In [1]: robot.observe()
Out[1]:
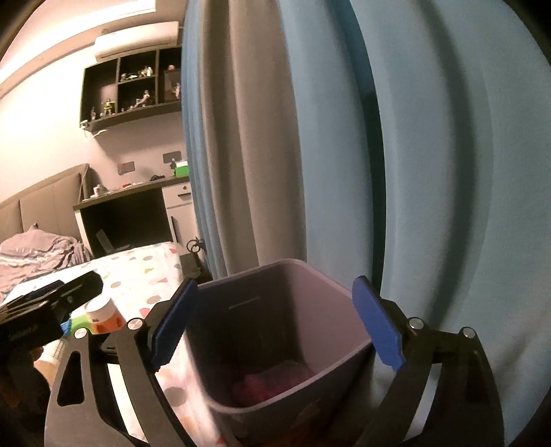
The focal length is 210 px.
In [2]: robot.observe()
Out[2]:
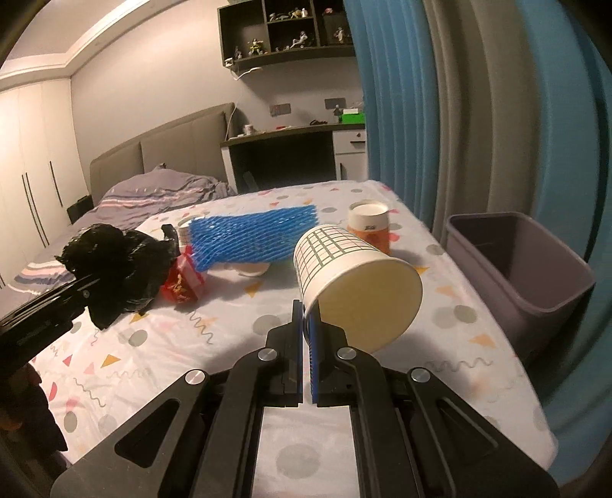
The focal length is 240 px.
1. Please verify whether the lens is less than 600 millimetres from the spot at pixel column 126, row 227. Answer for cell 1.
No
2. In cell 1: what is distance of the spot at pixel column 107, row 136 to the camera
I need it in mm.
1371 millimetres
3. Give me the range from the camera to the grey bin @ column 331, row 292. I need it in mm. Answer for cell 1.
316 millimetres
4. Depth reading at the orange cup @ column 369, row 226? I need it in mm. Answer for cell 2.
285 millimetres
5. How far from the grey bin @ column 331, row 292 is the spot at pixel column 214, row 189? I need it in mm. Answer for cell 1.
337 millimetres
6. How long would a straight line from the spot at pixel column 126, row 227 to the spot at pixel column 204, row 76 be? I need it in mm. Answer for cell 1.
1524 millimetres
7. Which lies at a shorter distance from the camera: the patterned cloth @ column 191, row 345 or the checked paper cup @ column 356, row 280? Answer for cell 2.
The checked paper cup
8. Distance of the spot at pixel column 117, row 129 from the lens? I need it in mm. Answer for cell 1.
1405 millimetres
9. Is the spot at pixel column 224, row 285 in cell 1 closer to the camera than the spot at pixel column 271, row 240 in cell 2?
No
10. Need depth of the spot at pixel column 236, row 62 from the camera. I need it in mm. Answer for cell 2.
1267 millimetres
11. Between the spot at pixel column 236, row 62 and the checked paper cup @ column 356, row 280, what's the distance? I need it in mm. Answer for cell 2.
1871 millimetres
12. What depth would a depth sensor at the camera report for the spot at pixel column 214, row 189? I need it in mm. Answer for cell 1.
475 millimetres
